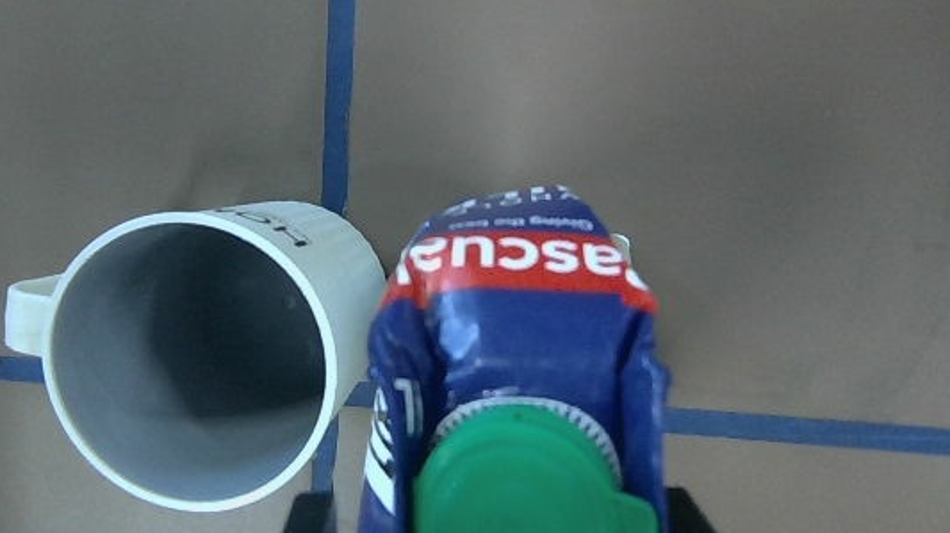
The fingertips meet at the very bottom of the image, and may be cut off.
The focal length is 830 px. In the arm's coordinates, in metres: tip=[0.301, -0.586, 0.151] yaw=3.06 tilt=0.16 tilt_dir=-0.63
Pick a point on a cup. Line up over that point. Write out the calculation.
Cup: at (196, 339)
Where the gripper would land: (488, 532)
Gap right in the picture ≈ -0.118 m
Gap up in the picture ≈ 0.015 m
Picture right, in the arm's axes = (cos(yaw), sin(yaw)) = (cos(3.06), sin(3.06)) = (-0.997, 0.082)
Picture up, in the arm's axes = (-sin(yaw), cos(yaw)) = (-0.082, -0.997)
Move = gap right × picture right + gap up × picture up = -0.118 × (-0.997, 0.082) + 0.015 × (-0.082, -0.997) = (0.116, -0.025) m
Target = tip + move = (0.301, -0.586) + (0.116, -0.025) = (0.417, -0.611) m
Length of the move = √(0.116² + (-0.025)²) = 0.119 m
Already lined up (within 0.02 m)? 0.119 ≥ 0.02, so no
